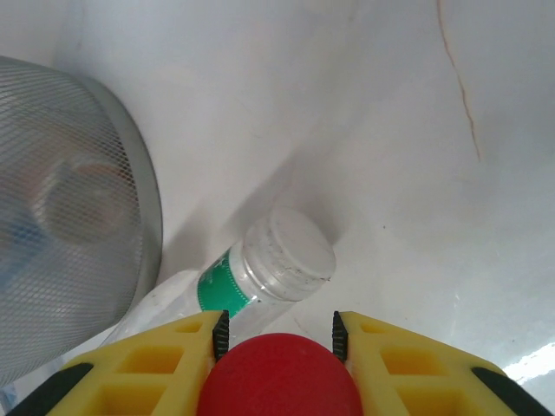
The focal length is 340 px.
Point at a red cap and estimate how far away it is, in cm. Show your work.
Position in the image: (282, 374)
Edges: (209, 374), (349, 374)
Size in pixels = 349 - 209 = 140 px
Real size ≈ 2.8 cm
Depth = focal length * real size / size in pixels = 340 * 2.8 / 140 = 6.8 cm
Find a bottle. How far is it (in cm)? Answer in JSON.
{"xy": [282, 260], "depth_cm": 13.7}
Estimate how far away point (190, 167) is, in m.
0.22
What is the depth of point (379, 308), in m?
0.16
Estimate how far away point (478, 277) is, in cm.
13.7
